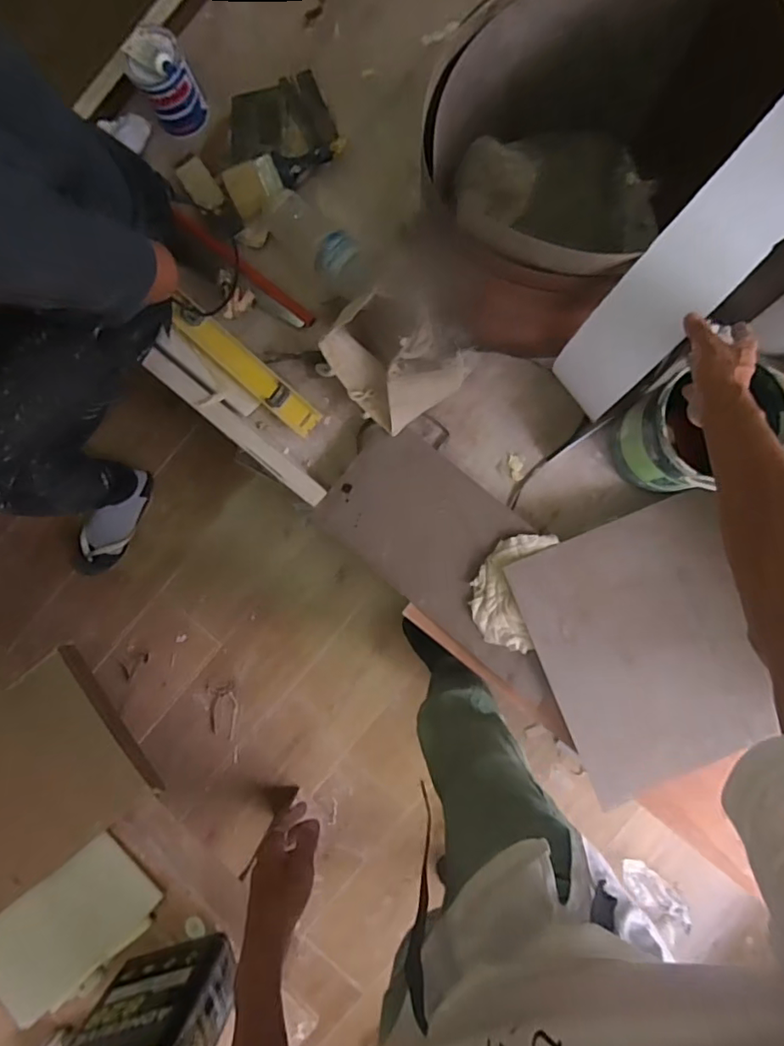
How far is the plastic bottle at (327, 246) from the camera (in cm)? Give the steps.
Opposite edges: (274, 198), (367, 291)
Actual size ≈ 22.9 cm
Size in pixels = √((367 - 274)² + (291 - 198)²) = 132 px
Focal length ≈ 550 px
Depth = focal length × actual size / size in pixels = 550 × 22.9 / 132 = 95.4 cm
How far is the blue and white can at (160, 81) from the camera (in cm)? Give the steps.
Opposite edges: (138, 29), (191, 137)
Actual size ≈ 20.5 cm
Size in pixels = √((191 - 138)² + (137 - 29)²) = 120 px
Depth = focal length × actual size / size in pixels = 550 × 20.5 / 120 = 94.0 cm
